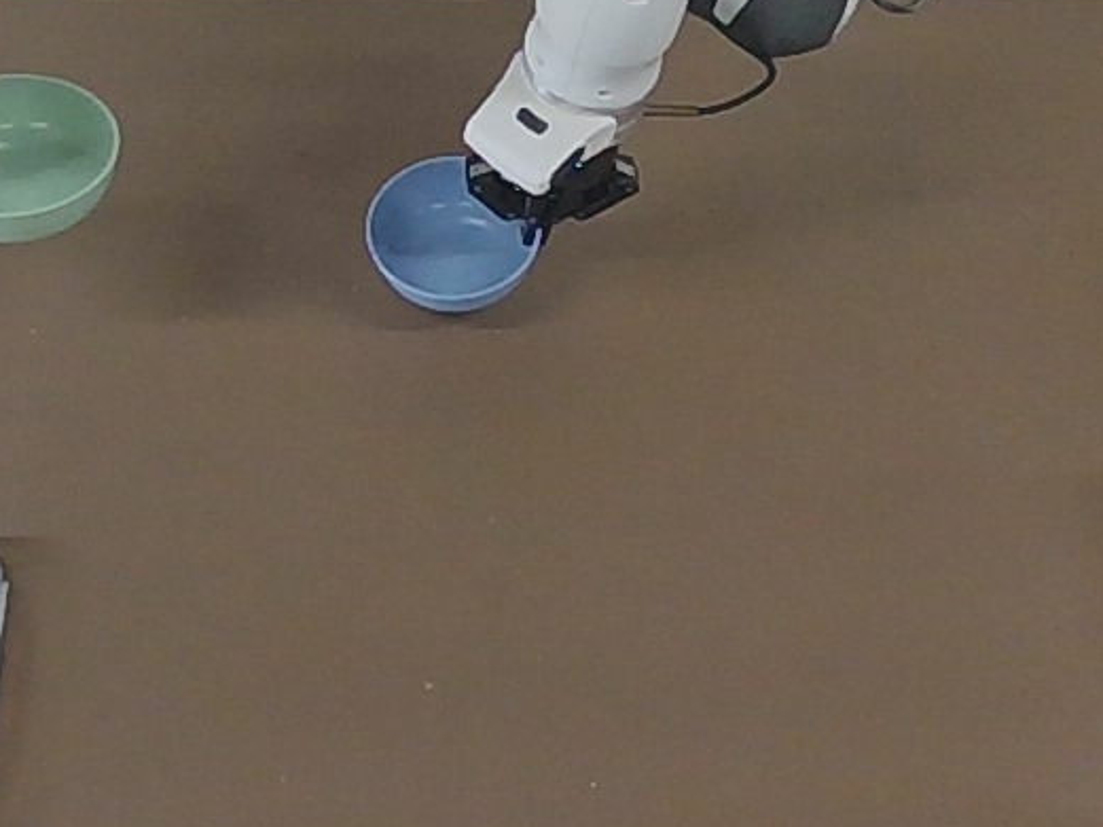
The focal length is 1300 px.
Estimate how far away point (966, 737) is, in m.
0.855
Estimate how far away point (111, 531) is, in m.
0.926
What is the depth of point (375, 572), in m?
0.912
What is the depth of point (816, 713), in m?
0.861
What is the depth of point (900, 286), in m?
1.060
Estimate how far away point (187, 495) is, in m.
0.943
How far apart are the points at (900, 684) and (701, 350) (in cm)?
28.1
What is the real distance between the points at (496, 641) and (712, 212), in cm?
41.3
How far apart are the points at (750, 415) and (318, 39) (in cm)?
52.6
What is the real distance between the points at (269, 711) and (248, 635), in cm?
5.4
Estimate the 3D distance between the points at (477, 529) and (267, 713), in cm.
18.9
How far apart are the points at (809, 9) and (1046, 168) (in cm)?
48.0
